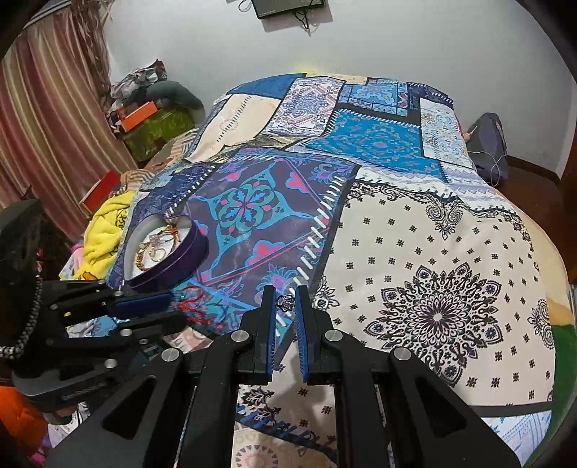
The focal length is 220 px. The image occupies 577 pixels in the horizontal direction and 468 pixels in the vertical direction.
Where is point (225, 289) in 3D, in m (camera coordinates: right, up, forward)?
(-0.053, -0.049, 0.207)

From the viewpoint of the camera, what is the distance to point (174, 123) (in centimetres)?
142.1

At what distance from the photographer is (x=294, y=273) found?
0.667 ft

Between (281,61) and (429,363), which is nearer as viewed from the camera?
(429,363)

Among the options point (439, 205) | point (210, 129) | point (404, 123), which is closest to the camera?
point (439, 205)

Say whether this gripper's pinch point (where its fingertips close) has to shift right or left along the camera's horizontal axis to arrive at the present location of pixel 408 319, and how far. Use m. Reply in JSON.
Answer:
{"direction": "right", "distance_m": 0.093}

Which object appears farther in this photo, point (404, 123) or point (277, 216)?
point (404, 123)

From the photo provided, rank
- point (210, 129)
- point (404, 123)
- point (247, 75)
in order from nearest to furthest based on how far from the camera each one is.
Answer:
point (404, 123)
point (210, 129)
point (247, 75)

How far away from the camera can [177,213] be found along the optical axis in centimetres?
28.1

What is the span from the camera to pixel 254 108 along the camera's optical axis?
0.579m

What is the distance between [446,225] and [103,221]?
0.722 metres

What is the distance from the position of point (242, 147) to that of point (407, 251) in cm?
30.8

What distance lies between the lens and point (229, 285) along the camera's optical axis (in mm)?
209

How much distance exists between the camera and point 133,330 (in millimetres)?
114

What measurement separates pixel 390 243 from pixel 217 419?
191 mm

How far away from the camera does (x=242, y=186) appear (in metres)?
0.273

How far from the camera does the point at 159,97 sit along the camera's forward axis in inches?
47.50

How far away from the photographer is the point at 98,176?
4.407ft

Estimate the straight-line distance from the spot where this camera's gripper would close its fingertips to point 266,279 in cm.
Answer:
7.9

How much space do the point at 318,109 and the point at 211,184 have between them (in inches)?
16.00

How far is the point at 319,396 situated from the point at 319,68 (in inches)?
58.67

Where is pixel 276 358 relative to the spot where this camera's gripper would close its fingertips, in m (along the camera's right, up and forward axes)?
(-0.004, -0.054, 0.021)

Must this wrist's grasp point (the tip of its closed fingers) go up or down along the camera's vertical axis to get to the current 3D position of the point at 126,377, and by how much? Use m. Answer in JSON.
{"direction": "down", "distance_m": 0.044}

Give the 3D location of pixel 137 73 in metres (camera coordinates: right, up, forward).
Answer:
(-1.070, 1.228, 1.043)

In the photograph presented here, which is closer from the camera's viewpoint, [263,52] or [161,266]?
[161,266]

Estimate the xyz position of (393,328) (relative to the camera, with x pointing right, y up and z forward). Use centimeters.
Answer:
(8.2, -6.6, 13.8)

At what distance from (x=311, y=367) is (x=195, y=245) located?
0.610 feet
